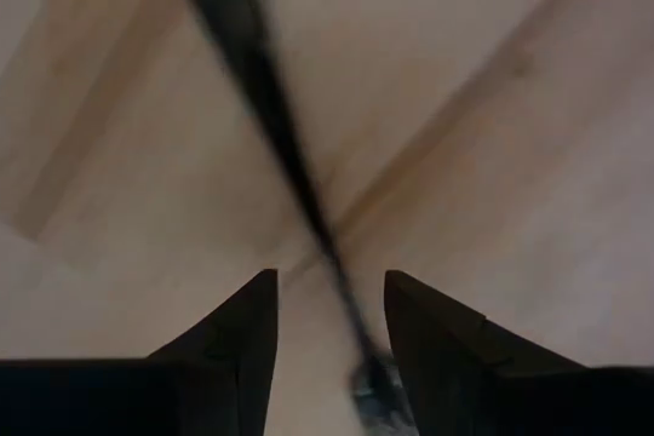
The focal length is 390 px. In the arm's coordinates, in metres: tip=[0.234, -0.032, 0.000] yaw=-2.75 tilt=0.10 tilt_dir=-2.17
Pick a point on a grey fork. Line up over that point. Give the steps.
Grey fork: pixel (300, 189)
Where the gripper would land: (331, 265)
Error right in the picture ≈ -0.010 m
Error up in the picture ≈ 0.025 m
Picture right, in the arm's axes = (cos(yaw), sin(yaw)) = (cos(-2.75), sin(-2.75)) = (-0.924, -0.382)
Picture up, in the arm's axes = (-sin(yaw), cos(yaw)) = (0.382, -0.924)
Move = error right × picture right + error up × picture up = -0.010 × (-0.924, -0.382) + 0.025 × (0.382, -0.924) = (0.019, -0.019) m
New position = tip + move = (0.234, -0.032) + (0.019, -0.019) = (0.253, -0.051) m
Length of the move = √(0.019² + (-0.019)²) = 0.027 m
Lined up before moving (within 0.02 m)? 0.027 ≥ 0.02, so no
